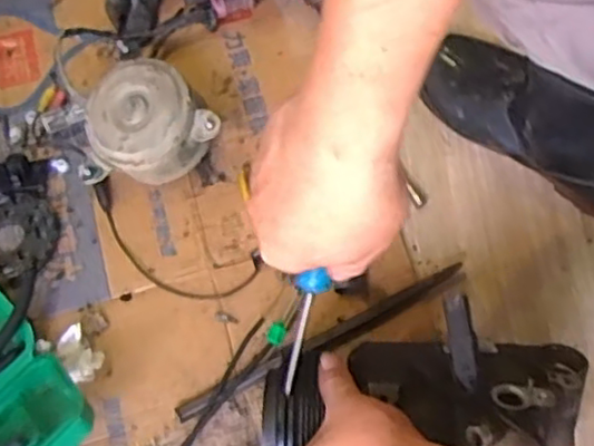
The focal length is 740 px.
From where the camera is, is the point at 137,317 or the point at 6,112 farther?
the point at 6,112

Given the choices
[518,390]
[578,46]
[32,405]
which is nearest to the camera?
[518,390]

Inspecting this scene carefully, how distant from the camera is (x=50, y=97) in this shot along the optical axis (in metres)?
0.73

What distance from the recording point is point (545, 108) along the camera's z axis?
58.8 centimetres

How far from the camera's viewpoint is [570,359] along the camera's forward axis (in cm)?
50.5

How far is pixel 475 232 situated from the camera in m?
0.68

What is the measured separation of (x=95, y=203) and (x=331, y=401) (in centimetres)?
32.3

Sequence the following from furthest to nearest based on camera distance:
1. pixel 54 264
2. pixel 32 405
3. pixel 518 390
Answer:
1. pixel 54 264
2. pixel 32 405
3. pixel 518 390

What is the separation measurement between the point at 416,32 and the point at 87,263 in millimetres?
459

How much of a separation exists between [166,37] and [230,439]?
0.39 m

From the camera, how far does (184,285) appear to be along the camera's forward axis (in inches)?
25.81

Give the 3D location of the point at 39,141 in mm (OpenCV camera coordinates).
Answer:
(-245, -78, 709)

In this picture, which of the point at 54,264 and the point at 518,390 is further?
the point at 54,264

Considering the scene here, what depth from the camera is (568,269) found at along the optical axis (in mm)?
663

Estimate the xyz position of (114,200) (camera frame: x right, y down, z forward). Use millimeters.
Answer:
(-170, -21, 691)

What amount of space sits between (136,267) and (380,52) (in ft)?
1.41

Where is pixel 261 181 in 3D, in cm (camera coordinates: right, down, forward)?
(-1.8, -2.1, 37.2)

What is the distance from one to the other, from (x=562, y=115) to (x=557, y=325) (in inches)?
7.51

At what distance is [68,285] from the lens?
660mm

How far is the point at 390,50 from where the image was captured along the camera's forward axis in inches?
11.39

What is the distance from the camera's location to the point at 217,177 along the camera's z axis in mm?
696

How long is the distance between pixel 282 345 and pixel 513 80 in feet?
1.01
